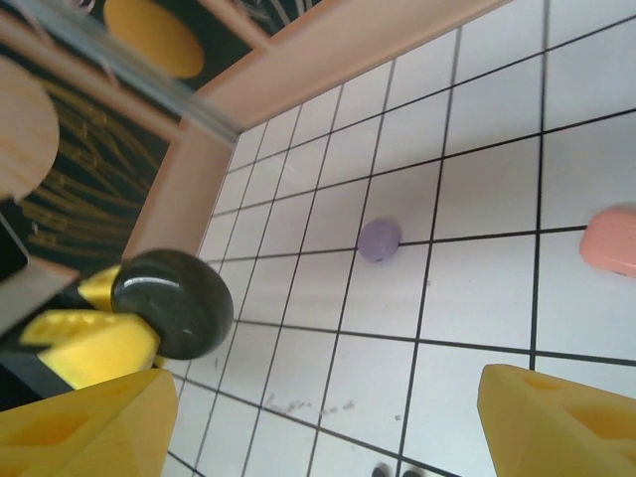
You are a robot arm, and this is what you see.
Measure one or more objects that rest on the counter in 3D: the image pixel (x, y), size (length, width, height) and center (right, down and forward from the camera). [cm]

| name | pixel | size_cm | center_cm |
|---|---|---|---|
| purple round object | [379, 239] | [4.7, 4.3, 2.1] | [6.9, 0.3, 43.1] |

